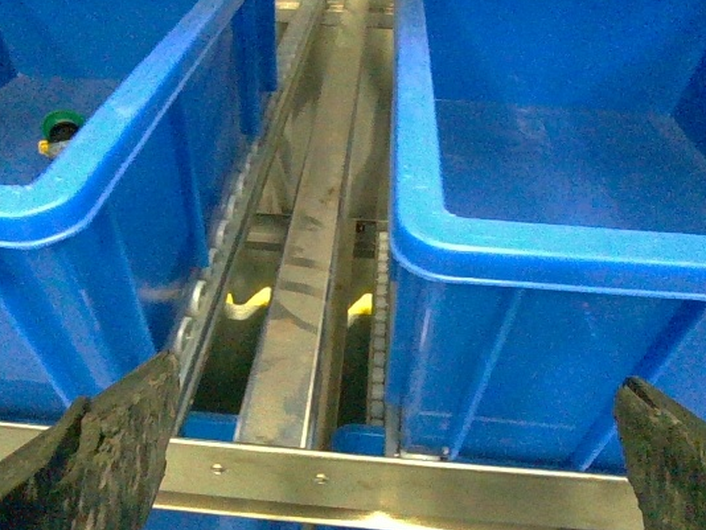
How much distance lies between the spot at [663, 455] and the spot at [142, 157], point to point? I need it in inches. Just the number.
9.1
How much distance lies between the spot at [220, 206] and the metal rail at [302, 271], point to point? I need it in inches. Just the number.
4.1
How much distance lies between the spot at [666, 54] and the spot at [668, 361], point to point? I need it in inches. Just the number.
19.9
